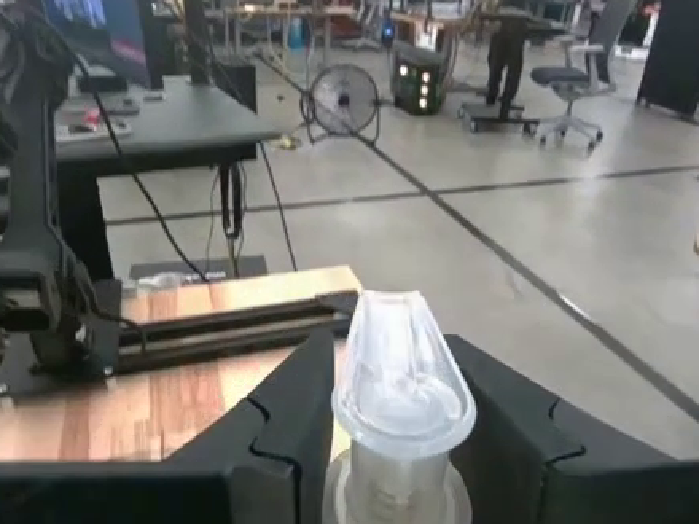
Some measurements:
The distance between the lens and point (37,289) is 44.0 cm.
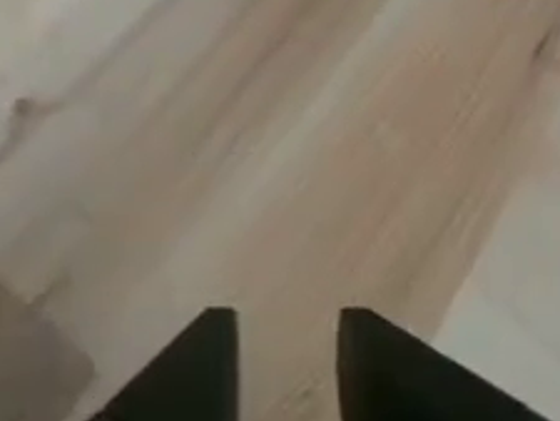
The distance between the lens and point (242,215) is 13.8 cm.
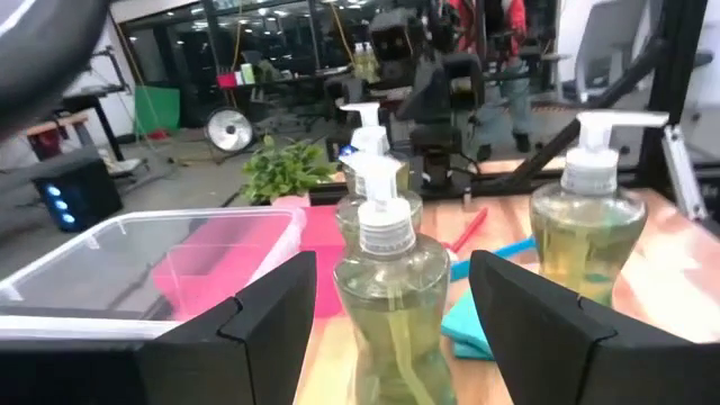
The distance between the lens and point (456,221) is 61.4 cm.
